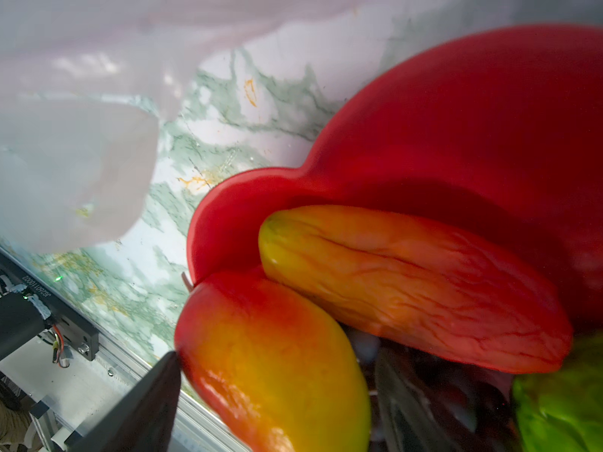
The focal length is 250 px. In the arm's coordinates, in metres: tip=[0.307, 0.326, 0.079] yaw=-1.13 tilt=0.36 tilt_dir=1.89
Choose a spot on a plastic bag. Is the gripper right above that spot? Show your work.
Plastic bag: at (9, 72)
Going straight down, the gripper lands at: (272, 365)
Offset right in the picture ≈ -0.241 m
Offset up in the picture ≈ 0.101 m
Picture right, in the arm's axes = (cos(yaw), sin(yaw)) = (cos(-1.13), sin(-1.13)) = (0.427, -0.904)
Picture up, in the arm's axes = (-sin(yaw), cos(yaw)) = (0.904, 0.427)
Move = offset right × picture right + offset up × picture up = -0.241 × (0.427, -0.904) + 0.101 × (0.904, 0.427) = (-0.012, 0.261) m
Target = tip + move = (0.307, 0.326) + (-0.012, 0.261) = (0.295, 0.587) m
Distance to move = √((-0.012)² + 0.261²) = 0.261 m
Lined up (within 0.02 m)? 0.261 ≥ 0.02, so no
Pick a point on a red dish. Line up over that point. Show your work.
Red dish: at (476, 140)
Going straight down, the gripper lands at: (272, 365)
Offset right in the picture ≈ 0.055 m
Offset up in the picture ≈ 0.074 m
Picture right, in the arm's axes = (cos(yaw), sin(yaw)) = (cos(-1.13), sin(-1.13)) = (0.427, -0.904)
Picture up, in the arm's axes = (-sin(yaw), cos(yaw)) = (0.904, 0.427)
Move = offset right × picture right + offset up × picture up = 0.055 × (0.427, -0.904) + 0.074 × (0.904, 0.427) = (0.090, -0.018) m
Target = tip + move = (0.307, 0.326) + (0.090, -0.018) = (0.397, 0.308) m
Distance to move = √(0.090² + (-0.018)²) = 0.092 m
Lined up already (within 0.02 m)? 0.092 ≥ 0.02, so no
